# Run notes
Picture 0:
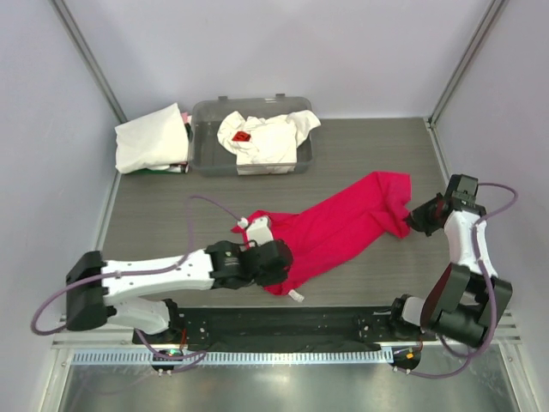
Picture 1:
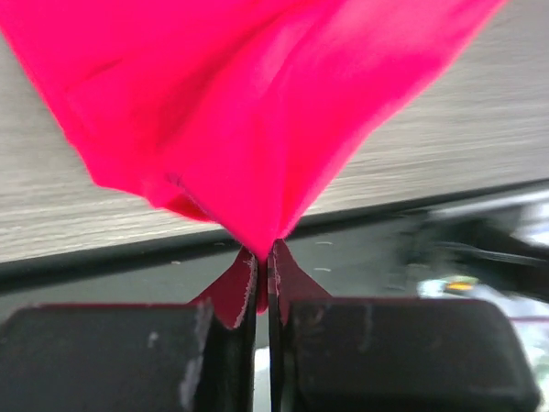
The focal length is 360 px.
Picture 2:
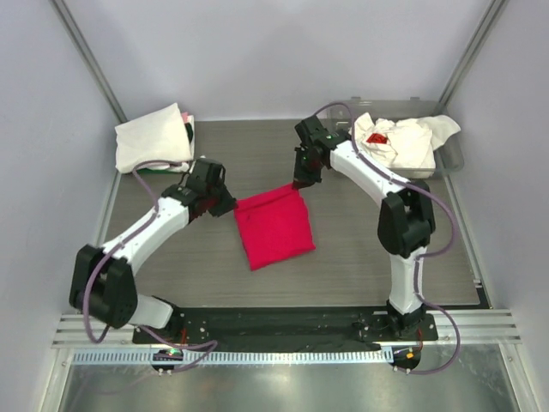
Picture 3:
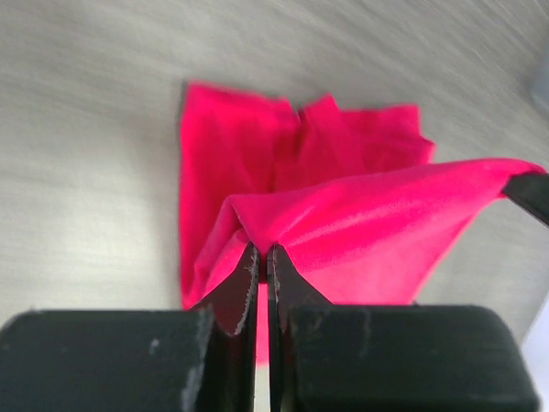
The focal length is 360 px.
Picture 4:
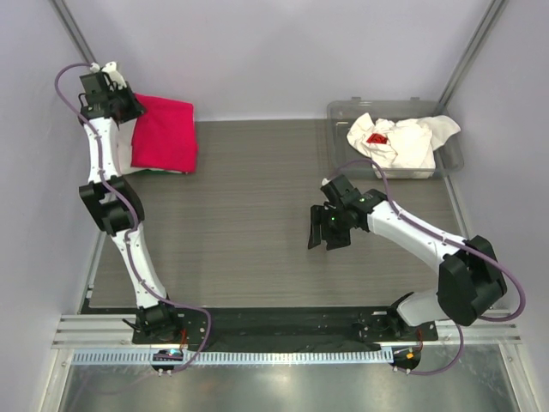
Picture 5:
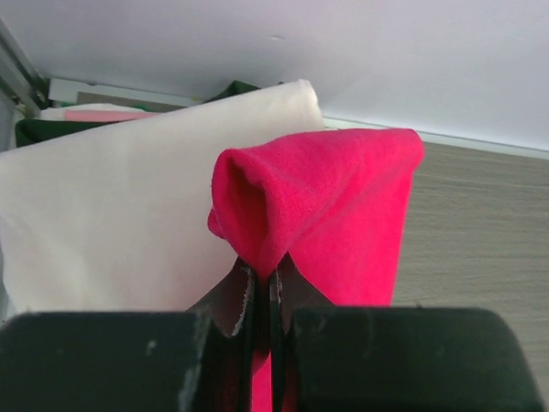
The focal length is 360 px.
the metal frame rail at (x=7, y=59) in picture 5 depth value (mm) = 273
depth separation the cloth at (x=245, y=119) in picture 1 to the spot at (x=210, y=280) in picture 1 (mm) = 53
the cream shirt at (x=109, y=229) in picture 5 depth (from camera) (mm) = 246
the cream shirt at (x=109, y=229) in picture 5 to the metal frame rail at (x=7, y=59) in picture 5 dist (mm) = 160
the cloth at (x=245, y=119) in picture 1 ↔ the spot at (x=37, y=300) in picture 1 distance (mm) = 168
